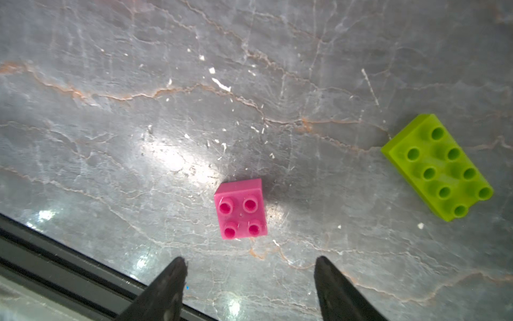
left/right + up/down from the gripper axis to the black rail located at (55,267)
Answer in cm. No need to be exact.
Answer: 18 cm left and 6 cm down
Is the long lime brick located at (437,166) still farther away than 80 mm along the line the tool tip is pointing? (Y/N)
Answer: N
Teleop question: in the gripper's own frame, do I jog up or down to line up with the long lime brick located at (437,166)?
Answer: up
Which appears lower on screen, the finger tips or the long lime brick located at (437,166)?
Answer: the finger tips
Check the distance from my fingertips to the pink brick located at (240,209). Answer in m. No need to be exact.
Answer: 0.03 m
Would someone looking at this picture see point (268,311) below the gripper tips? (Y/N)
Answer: Y
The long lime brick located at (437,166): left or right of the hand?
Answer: right
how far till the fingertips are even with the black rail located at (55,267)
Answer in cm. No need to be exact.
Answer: 4 cm
